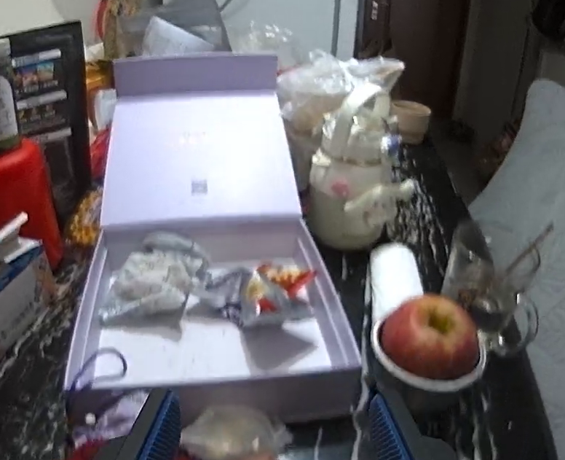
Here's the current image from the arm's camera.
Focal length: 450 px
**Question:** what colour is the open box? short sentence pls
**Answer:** The open box is pale lilac.

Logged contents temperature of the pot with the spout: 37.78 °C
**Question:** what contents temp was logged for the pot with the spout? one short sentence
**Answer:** The logged contents temperature is 37.78 °C.

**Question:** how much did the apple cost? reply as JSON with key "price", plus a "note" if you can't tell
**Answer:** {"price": null, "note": "can't tell the price from the photo"}

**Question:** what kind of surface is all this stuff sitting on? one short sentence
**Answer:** It's sitting on a dark, shiny surface with white marble-like veins.

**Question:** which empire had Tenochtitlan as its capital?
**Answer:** The Aztec Empire

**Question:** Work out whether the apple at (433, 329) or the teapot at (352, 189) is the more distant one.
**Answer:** The teapot

